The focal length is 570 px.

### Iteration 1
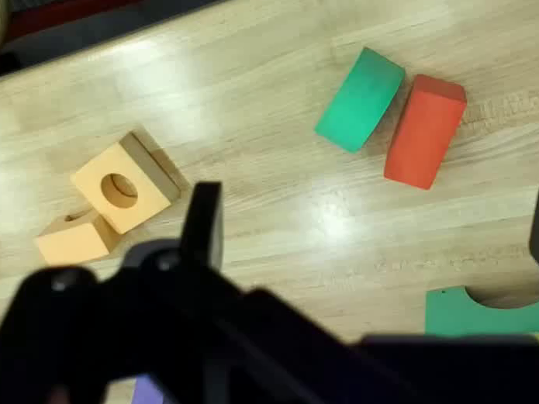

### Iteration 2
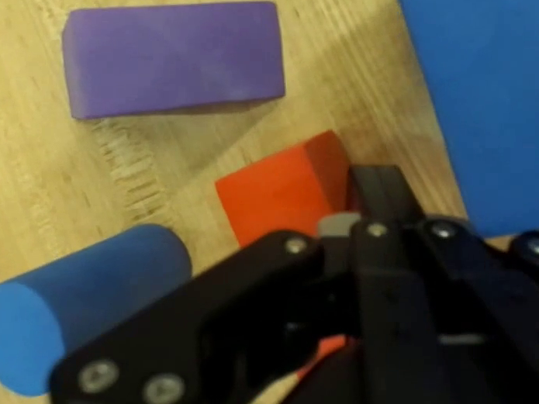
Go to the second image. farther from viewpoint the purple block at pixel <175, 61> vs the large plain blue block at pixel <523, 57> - The purple block
